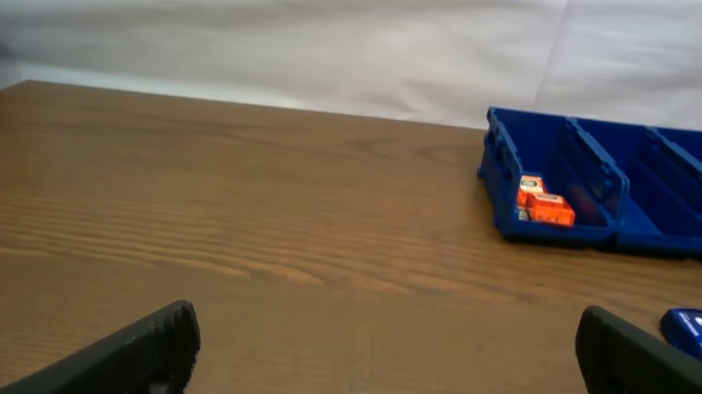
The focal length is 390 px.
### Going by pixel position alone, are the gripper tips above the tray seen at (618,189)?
no

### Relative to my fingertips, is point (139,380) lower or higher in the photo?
lower

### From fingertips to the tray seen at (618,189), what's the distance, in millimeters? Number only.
336

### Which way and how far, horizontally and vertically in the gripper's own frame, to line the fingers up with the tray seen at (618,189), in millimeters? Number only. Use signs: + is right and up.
(200, -88)

